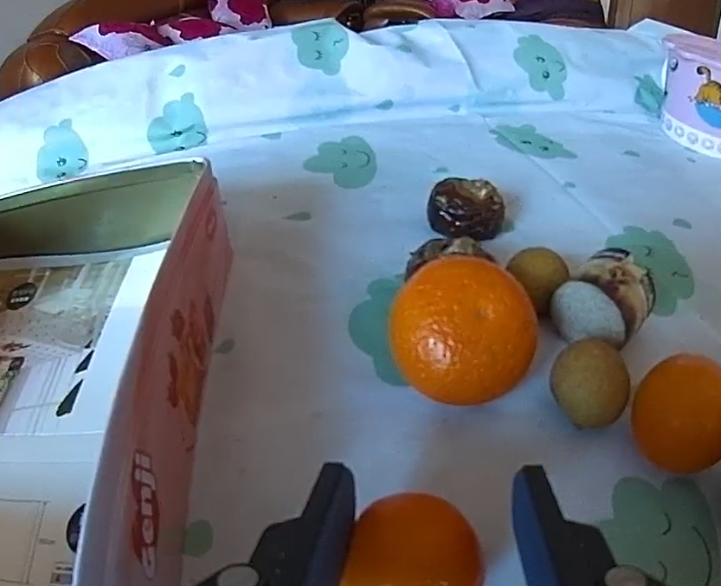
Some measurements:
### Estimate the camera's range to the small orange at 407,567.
approx. 9.8 centimeters

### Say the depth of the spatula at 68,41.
I can't spot any spatula.

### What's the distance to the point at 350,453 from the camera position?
approx. 15.4 centimeters

